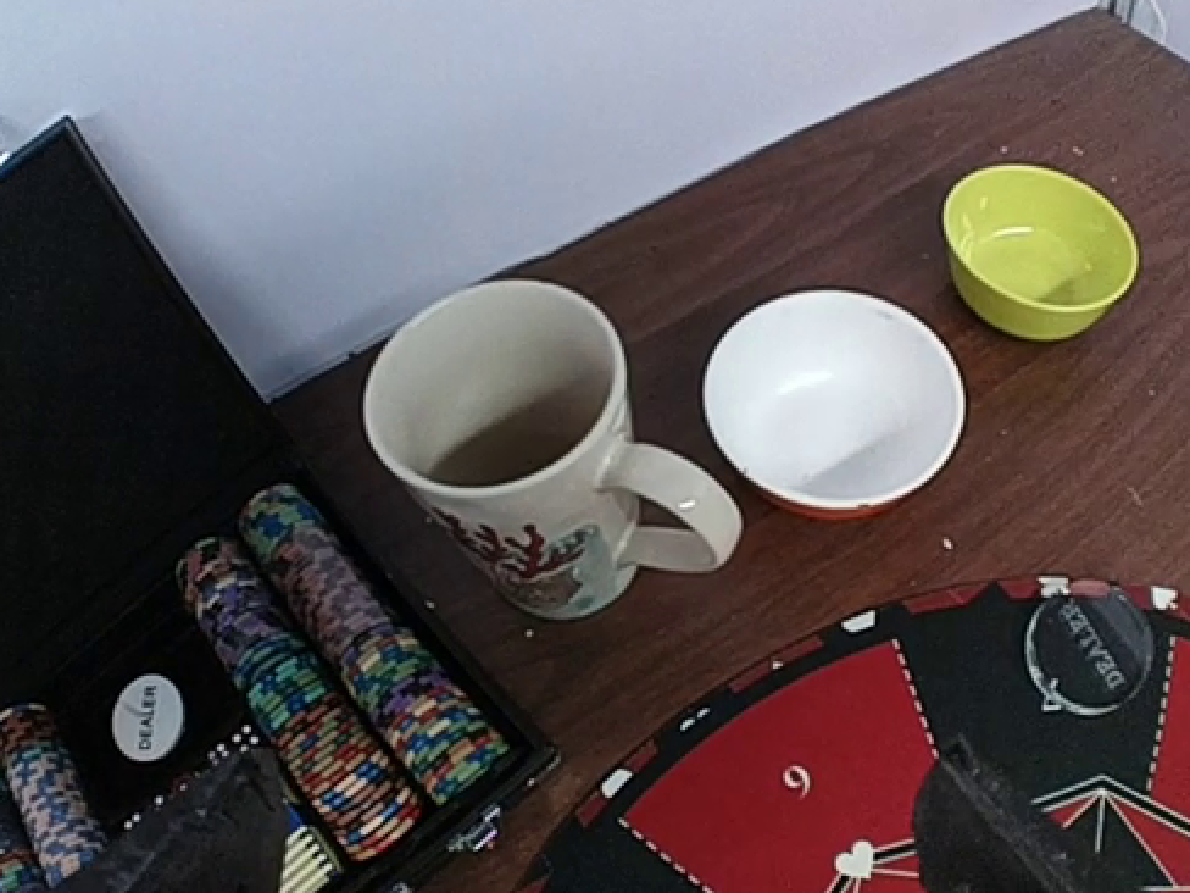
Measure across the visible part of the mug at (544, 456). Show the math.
Actual size: about 7.6 cm
Edge pixels: (445, 525), (628, 400)
Size in pixels = sqrt((628 - 445)^2 + (525 - 400)^2) = 222 px
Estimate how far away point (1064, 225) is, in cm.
42.6
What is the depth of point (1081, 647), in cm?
30.5
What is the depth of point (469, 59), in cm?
41.1
